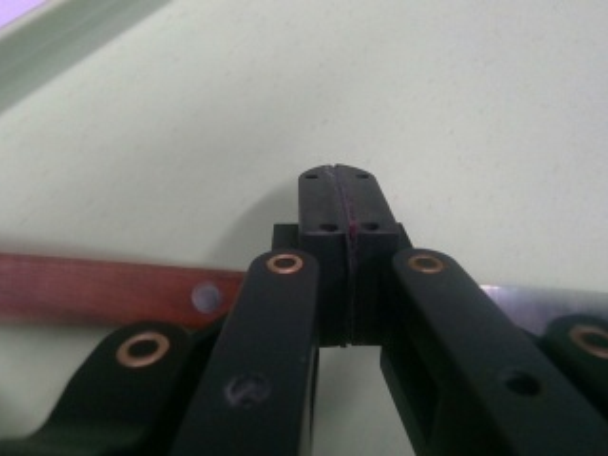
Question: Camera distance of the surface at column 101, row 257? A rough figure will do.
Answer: approx. 0.10 metres

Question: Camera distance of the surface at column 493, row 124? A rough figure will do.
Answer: approx. 0.13 metres

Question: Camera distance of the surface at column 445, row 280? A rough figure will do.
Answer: approx. 0.07 metres

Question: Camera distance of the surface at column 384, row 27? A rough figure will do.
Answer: approx. 0.13 metres

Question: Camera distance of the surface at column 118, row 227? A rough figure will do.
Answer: approx. 0.10 metres

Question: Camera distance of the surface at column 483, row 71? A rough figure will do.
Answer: approx. 0.13 metres

